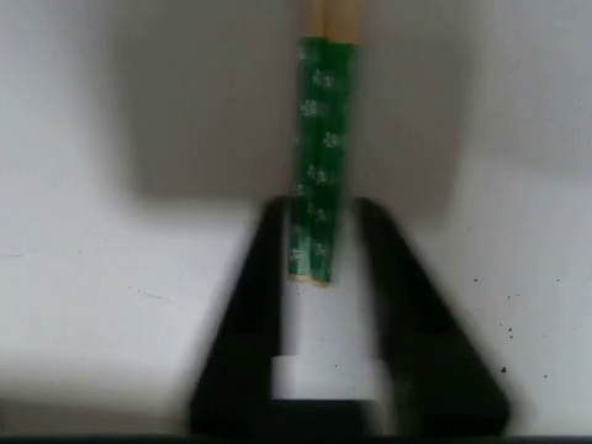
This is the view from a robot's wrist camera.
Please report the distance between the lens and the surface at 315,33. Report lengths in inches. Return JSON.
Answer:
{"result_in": 4.3}
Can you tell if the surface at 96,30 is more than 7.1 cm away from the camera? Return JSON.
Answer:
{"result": true}
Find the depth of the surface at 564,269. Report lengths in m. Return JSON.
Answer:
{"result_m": 0.148}
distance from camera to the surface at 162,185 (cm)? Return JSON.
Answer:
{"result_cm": 13.4}
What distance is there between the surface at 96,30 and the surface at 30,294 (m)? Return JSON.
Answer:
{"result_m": 0.095}
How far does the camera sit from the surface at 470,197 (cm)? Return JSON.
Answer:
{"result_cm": 13.6}
